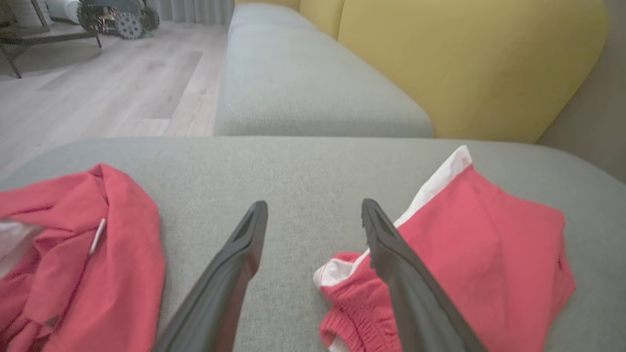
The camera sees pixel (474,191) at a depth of 28.8cm.
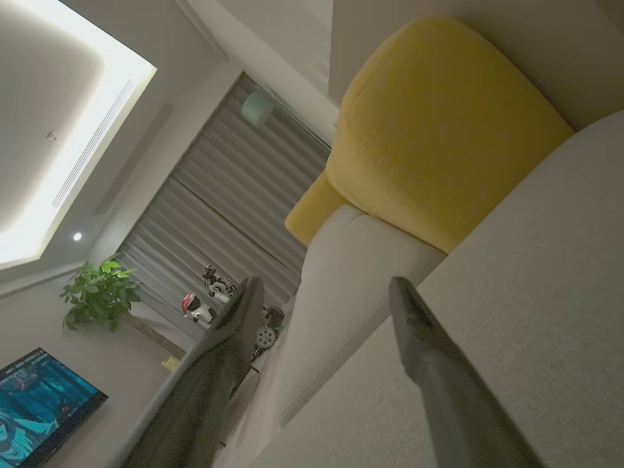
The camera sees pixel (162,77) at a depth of 315.7cm.
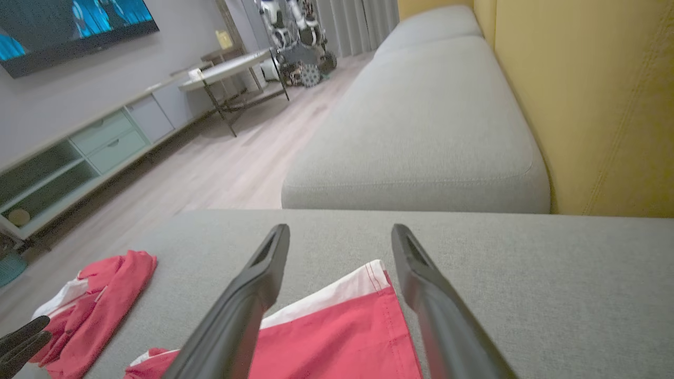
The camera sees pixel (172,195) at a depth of 157.7cm.
